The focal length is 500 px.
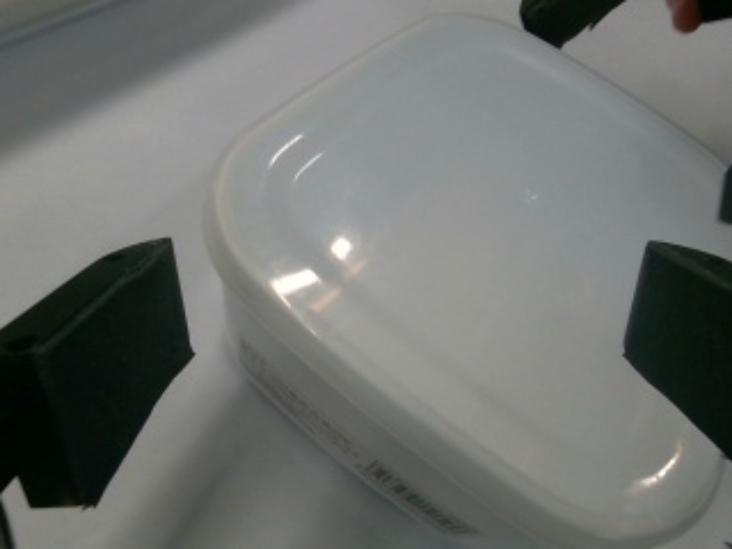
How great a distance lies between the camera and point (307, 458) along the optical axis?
13.6 centimetres

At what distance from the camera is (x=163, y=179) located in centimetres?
17.4

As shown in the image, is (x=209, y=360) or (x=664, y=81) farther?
(x=664, y=81)

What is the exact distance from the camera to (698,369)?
7.6cm

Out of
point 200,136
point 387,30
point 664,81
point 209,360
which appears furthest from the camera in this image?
point 664,81

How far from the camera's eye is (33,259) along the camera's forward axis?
0.484 ft

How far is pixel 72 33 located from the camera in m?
0.20

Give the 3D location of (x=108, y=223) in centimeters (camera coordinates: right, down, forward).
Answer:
(-8.3, -1.7, 16.0)

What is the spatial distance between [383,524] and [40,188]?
14.7cm

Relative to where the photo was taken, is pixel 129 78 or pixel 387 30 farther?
pixel 387 30

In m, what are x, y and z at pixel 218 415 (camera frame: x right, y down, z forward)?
(-0.041, 0.039, 0.137)

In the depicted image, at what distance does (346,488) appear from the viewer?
135 mm

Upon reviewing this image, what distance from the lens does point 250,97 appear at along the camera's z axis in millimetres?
205

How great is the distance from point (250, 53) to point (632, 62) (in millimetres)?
231

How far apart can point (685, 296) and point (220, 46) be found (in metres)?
0.21

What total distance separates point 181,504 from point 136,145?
4.83 inches

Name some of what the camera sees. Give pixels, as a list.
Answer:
- container [460, 264]

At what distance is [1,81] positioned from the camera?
17.8 cm
